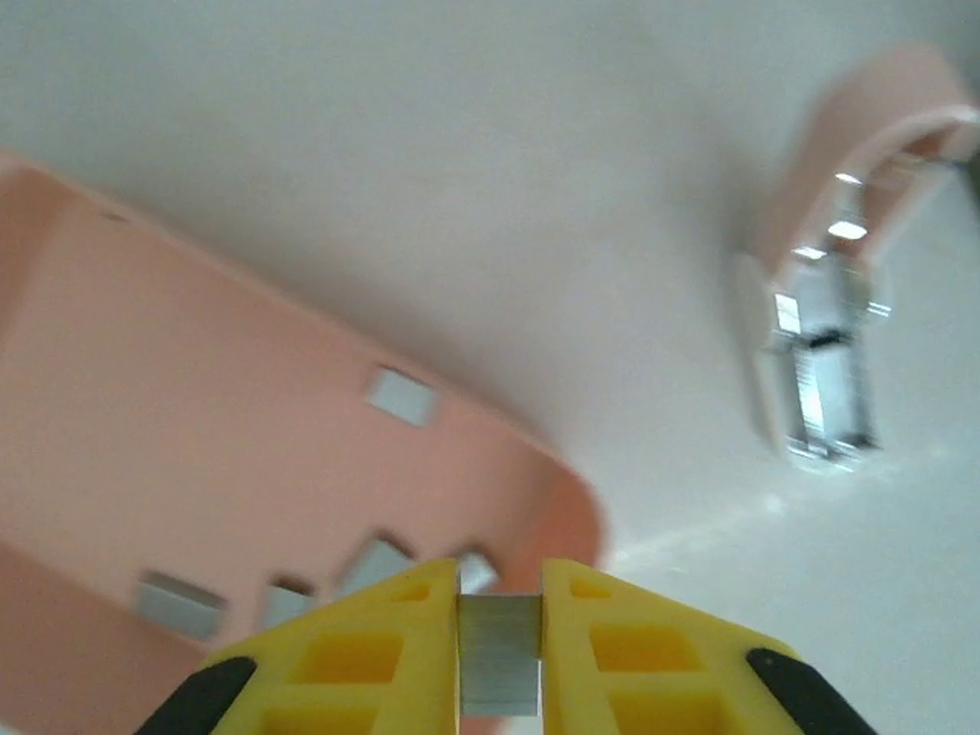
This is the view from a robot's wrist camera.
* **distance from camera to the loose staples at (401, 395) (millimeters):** 170
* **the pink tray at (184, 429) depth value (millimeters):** 179
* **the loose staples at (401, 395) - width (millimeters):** 12
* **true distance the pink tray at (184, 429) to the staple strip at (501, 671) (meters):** 0.13
